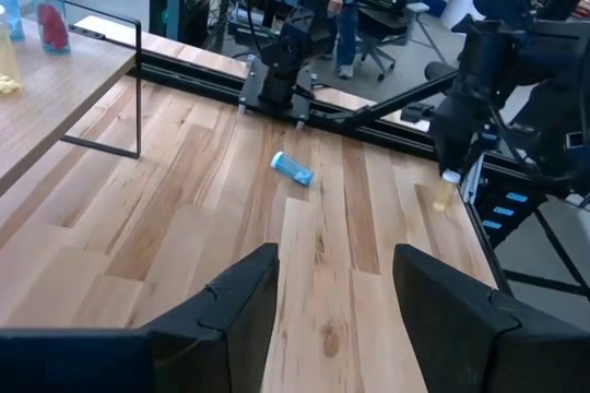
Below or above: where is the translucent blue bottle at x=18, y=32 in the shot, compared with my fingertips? above
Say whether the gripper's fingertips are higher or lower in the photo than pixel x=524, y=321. higher
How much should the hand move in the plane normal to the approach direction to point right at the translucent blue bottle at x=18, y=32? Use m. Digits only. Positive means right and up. (-0.282, 0.090)
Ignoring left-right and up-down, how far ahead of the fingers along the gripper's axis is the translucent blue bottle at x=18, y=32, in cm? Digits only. 26.1
